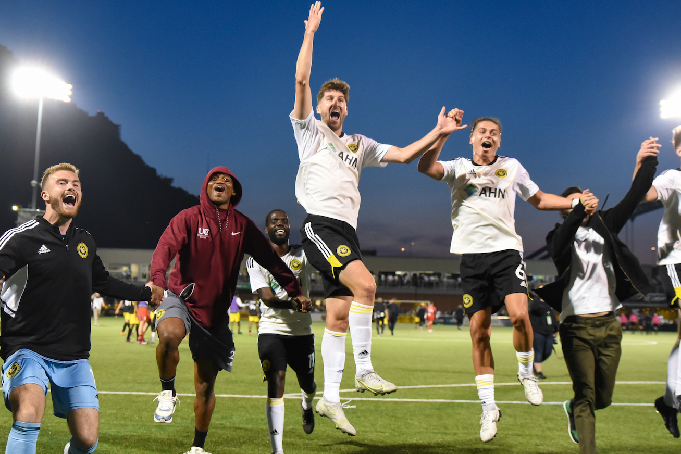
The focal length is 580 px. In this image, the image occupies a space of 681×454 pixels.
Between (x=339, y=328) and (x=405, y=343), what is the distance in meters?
22.5

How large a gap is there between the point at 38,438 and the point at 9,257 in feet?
12.9

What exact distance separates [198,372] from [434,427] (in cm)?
391

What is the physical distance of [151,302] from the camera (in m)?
4.79

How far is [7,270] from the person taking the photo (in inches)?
162

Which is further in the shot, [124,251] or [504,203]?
[124,251]

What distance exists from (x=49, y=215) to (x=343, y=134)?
297 centimetres

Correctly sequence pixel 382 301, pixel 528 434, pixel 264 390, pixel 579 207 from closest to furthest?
1. pixel 579 207
2. pixel 528 434
3. pixel 264 390
4. pixel 382 301

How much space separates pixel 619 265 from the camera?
230 inches

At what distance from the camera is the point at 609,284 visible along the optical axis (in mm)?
5981

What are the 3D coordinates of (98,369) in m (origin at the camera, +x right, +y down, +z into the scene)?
(-5.70, 3.40, 14.03)

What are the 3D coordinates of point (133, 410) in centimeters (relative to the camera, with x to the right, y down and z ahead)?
(-316, 280, 899)

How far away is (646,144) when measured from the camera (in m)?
5.97

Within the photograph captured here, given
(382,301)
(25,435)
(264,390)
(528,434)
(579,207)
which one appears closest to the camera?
(25,435)

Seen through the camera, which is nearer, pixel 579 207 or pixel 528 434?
pixel 579 207

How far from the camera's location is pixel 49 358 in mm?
4303

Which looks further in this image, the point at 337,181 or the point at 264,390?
the point at 264,390

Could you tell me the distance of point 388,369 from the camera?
51.7 feet

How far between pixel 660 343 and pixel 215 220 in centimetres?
3516

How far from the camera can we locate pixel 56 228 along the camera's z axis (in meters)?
4.58

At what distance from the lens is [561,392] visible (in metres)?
11.7

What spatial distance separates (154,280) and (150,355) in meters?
14.3

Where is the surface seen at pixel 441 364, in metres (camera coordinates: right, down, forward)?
(3.13, 4.26, 17.71)
